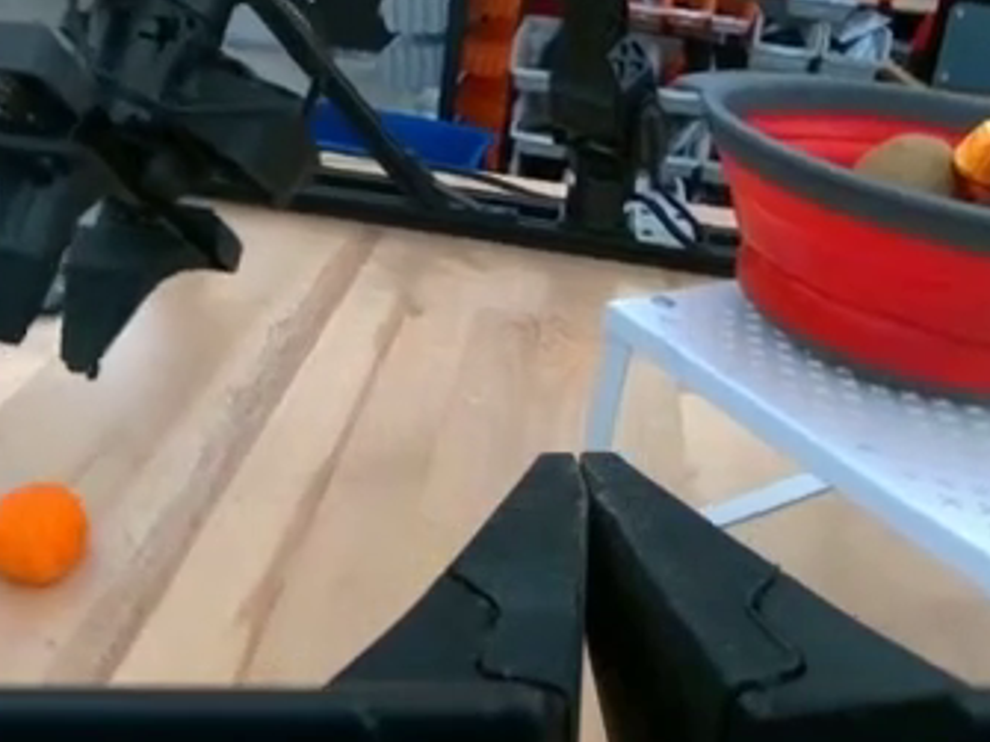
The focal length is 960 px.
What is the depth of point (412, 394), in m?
0.572
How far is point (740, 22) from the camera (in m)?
2.225
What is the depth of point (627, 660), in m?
0.081
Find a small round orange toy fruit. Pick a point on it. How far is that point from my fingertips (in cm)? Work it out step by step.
Where the fingertips would meet: pixel (572, 488), depth: about 10.9 cm
Small round orange toy fruit: pixel (39, 518), depth: about 39.6 cm
Forward = object depth - fingertip depth = 39.6 - 10.9 = 28.7 cm
Right of the fingertips: about -19.5 cm
Down from the fingertips: about 6.2 cm
Straight-line distance = sqrt(forward^2 + right^2 + down^2) = sqrt(28.7^2 + (-19.5)^2 + 6.2^2) = 35.2 cm
